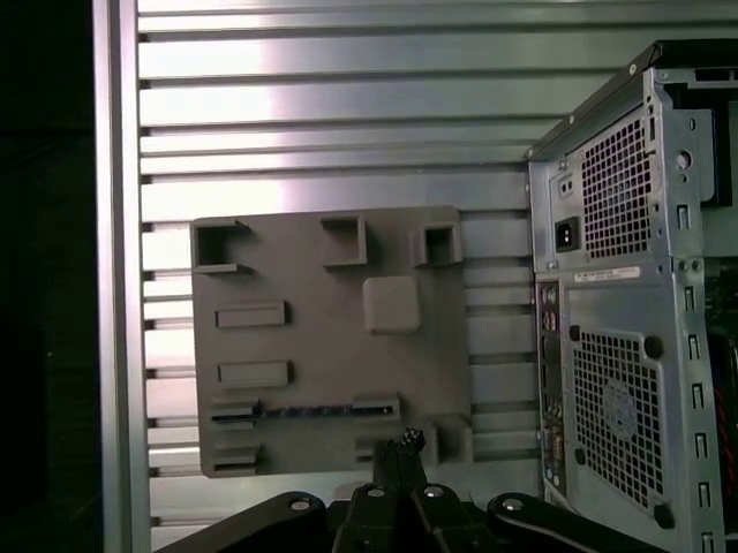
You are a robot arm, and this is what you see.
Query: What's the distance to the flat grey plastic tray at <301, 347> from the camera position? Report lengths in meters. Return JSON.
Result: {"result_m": 0.365}
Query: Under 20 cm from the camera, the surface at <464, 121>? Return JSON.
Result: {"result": false}
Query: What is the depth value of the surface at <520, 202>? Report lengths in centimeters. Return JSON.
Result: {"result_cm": 38.0}
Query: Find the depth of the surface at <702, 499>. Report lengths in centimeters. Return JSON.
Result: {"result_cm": 20.2}
